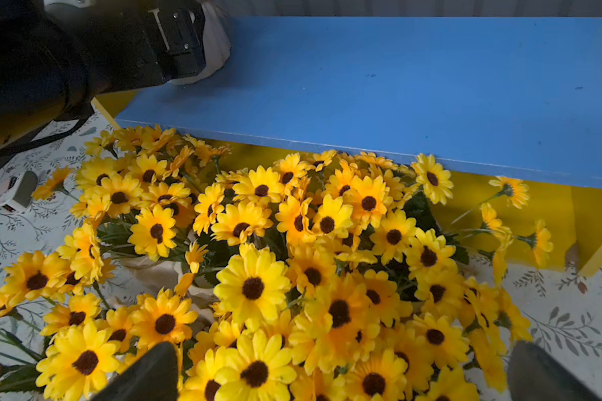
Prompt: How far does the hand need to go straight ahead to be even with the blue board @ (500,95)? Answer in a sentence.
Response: Counting only the direction the gripper points, the blue board @ (500,95) is ahead of the jaw tips by 24.0 cm.

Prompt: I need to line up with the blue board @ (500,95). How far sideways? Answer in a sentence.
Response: Measured left/right from the fingertips, the blue board @ (500,95) sits 13.4 cm to the right.

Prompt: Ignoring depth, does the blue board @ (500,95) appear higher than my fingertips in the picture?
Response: Yes.

